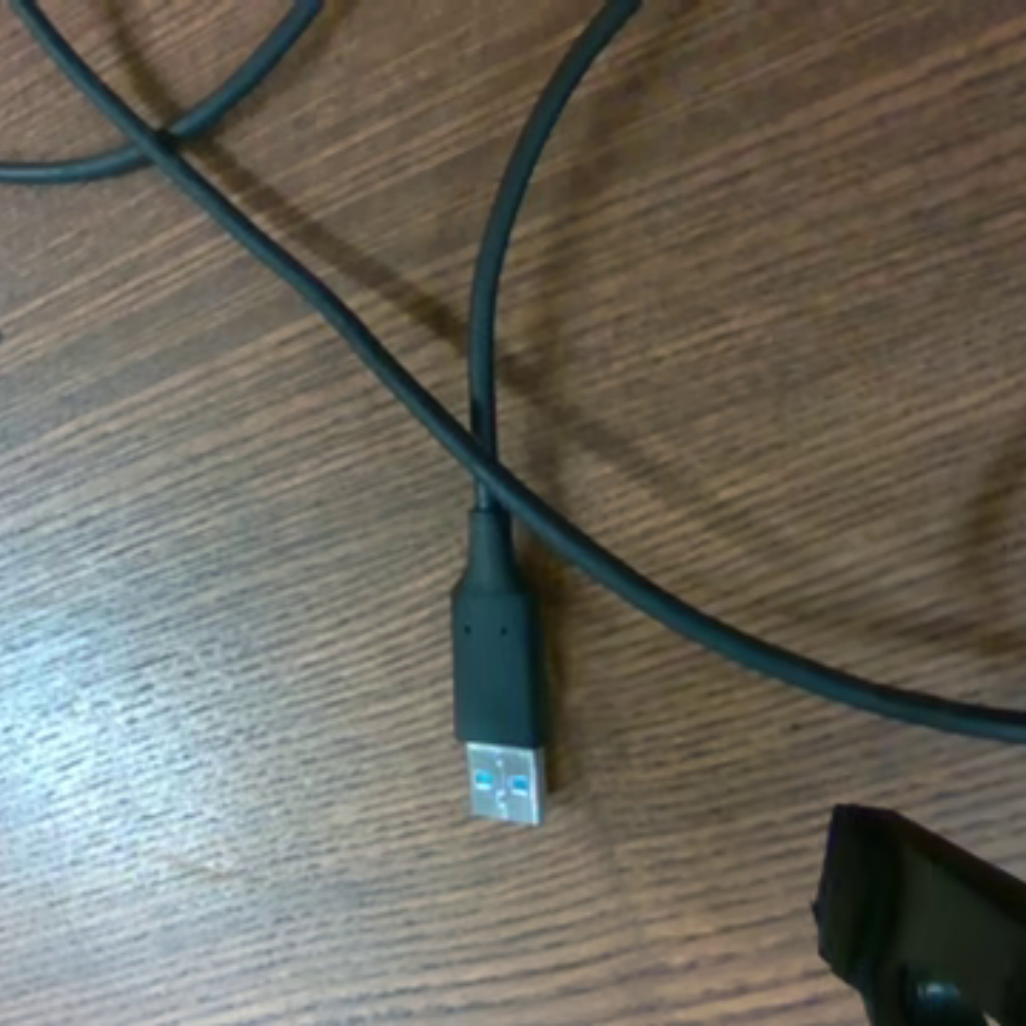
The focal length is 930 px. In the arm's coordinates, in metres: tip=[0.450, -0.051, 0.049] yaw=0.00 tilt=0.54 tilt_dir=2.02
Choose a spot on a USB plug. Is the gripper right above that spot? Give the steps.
USB plug: pixel (500, 668)
Going straight down, the gripper lands at: (479, 750)
Gap right in the picture ~ 0.003 m
Gap up in the picture ~ 0.013 m
Picture right, in the arm's axes = (cos(yaw), sin(yaw)) = (cos(0.00), sin(0.00)) = (1.000, 0.000)
Picture up, in the arm's axes = (-sin(yaw), cos(yaw)) = (0.000, 1.000)
Move = gap right * picture right + gap up * picture up = 0.003 * (1.000, 0.000) + 0.013 * (0.000, 1.000) = (0.003, 0.013) m
Goal = tip + move = (0.450, -0.051) + (0.003, 0.013) = (0.453, -0.038) m
Length of the move = sqrt(0.003**2 + 0.013**2) = 0.013 m
Lined up (within 0.02 m)? 0.013 < 0.02, so yes
